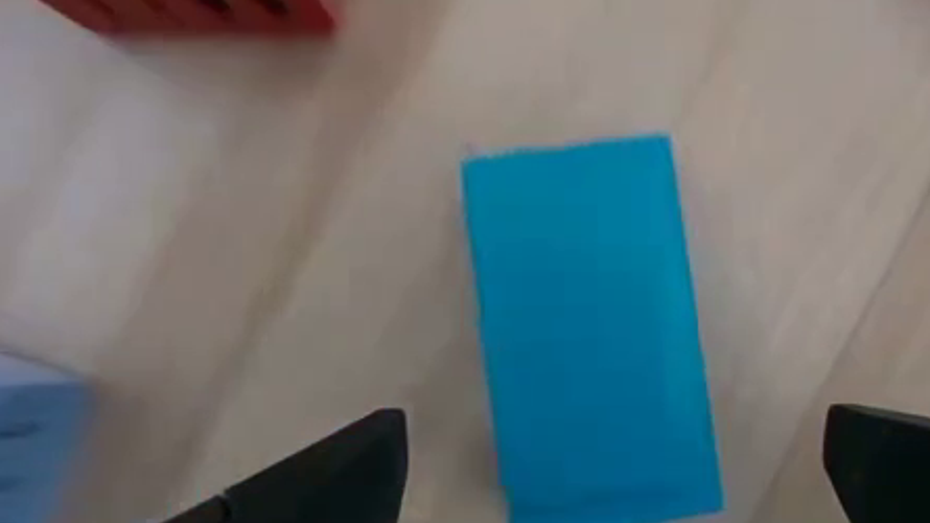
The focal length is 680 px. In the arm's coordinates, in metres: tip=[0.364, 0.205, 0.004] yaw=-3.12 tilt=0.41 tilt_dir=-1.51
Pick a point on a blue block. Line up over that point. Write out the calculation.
Blue block: pixel (590, 339)
Spot straight below the gripper: (627, 440)
Offset right in the image ≈ -0.006 m
Offset up in the image ≈ 0.016 m
Image right, in the arm's axes = (cos(yaw), sin(yaw)) = (cos(-3.12), sin(-3.12)) = (-1.000, -0.022)
Image up, in the arm's axes = (-sin(yaw), cos(yaw)) = (0.022, -1.000)
Move = offset right · image right + offset up · image up = -0.006 · (-1.000, -0.022) + 0.016 · (0.022, -1.000) = (0.006, -0.016) m
New position = tip + move = (0.364, 0.205) + (0.006, -0.016) = (0.370, 0.189) m
Distance to move = √(0.006² + (-0.016)²) = 0.017 m
Already lined up (within 0.02 m)? 0.017 < 0.02, so yes
